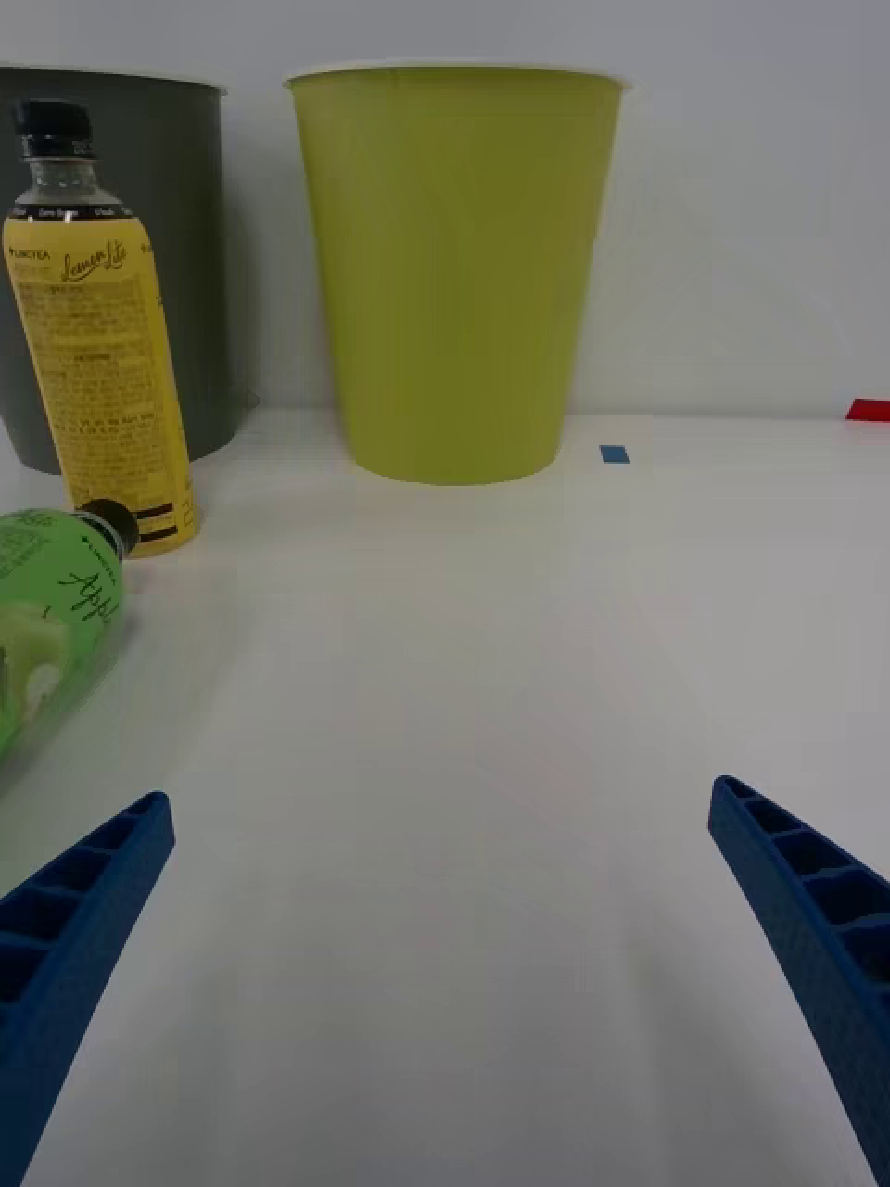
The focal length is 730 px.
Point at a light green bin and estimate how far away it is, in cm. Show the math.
Location: (457, 280)
Edge pixels: (456, 67), (456, 485)
Size in pixels = 485 - 67 = 418 px
Real size ≈ 22.7 cm
Depth = focal length * real size / size in pixels = 730 * 22.7 / 418 = 39.6 cm
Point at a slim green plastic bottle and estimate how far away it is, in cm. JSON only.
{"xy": [49, 605], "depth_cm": 26.0}
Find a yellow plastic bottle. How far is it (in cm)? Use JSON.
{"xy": [95, 316], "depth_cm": 32.8}
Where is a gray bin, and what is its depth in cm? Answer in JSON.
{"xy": [193, 260], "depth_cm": 46.5}
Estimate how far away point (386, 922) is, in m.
0.205
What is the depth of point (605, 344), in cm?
59.9
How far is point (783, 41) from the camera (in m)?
0.486
